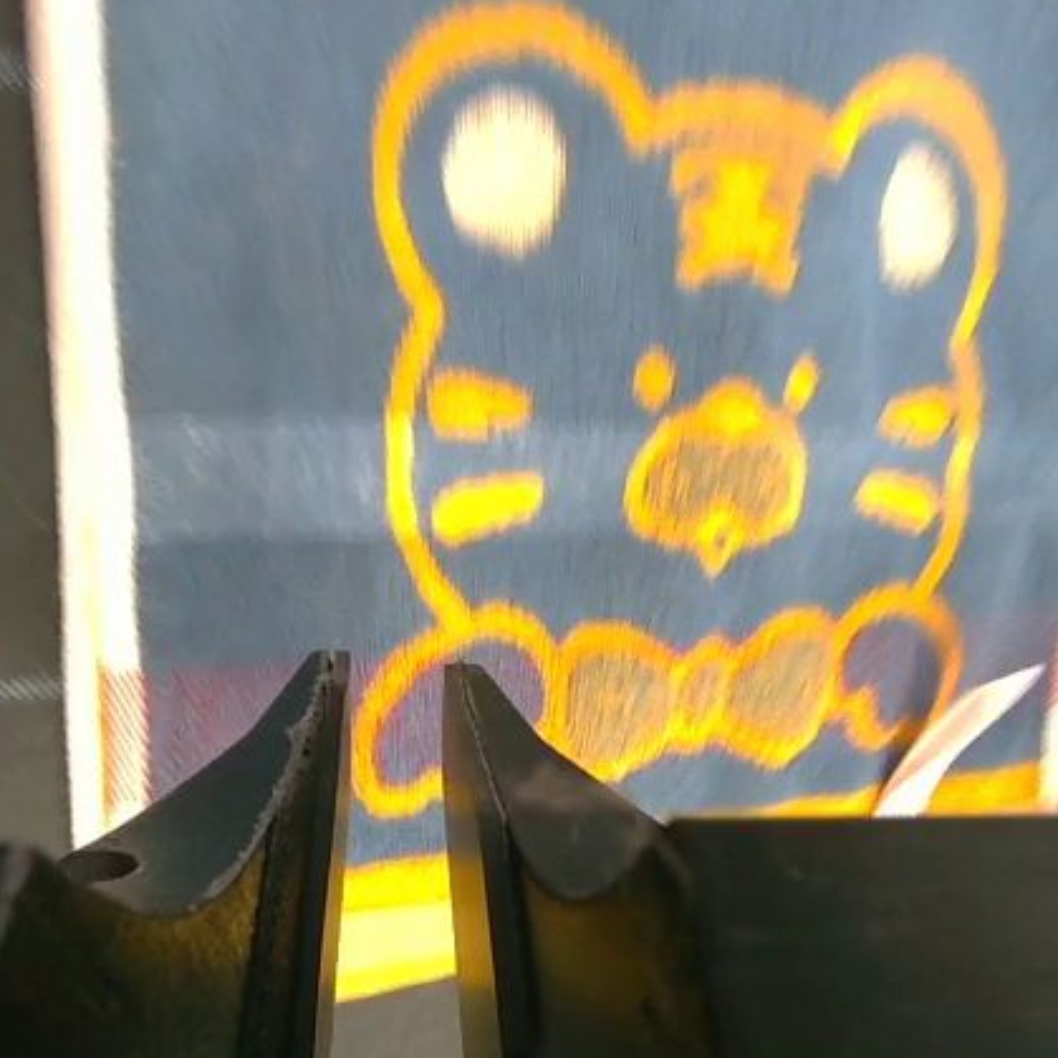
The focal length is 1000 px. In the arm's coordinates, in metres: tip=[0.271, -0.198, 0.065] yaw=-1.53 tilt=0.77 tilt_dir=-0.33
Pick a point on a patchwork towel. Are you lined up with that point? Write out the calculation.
Patchwork towel: pixel (642, 332)
Where the gripper would land if lowered vertically: (314, 618)
Error right in the image ≈ 0.068 m
Error up in the image ≈ 0.055 m
Image right, in the arm's axes = (cos(yaw), sin(yaw)) = (cos(-1.53), sin(-1.53)) = (0.041, -0.999)
Image up, in the arm's axes = (-sin(yaw), cos(yaw)) = (0.999, 0.041)
Move = error right × image right + error up × image up = 0.068 × (0.041, -0.999) + 0.055 × (0.999, 0.041) = (0.058, -0.066) m
Goal = tip + move = (0.271, -0.198) + (0.058, -0.066) = (0.329, -0.264) m
Length of the move = √(0.058² + (-0.066)²) = 0.088 m
Lined up (within 0.02 m)? 0.088 ≥ 0.02, so no
